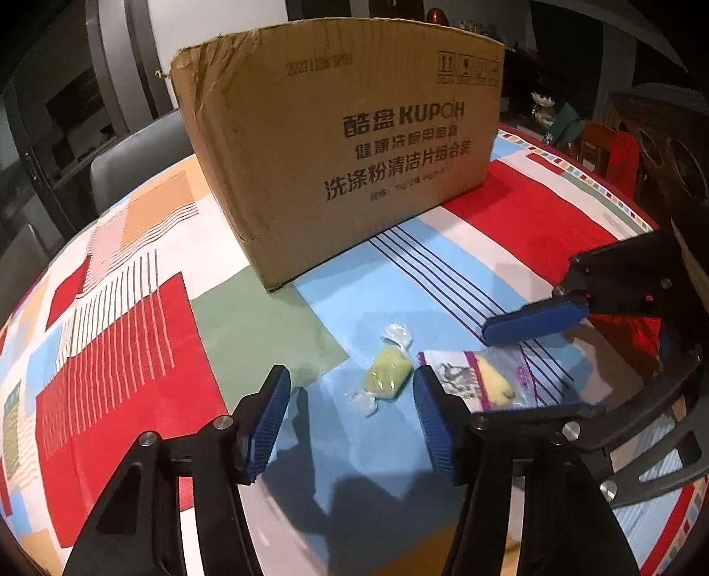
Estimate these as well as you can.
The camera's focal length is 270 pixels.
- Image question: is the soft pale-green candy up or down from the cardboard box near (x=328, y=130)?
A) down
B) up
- A
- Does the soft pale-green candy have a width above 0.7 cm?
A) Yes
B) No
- A
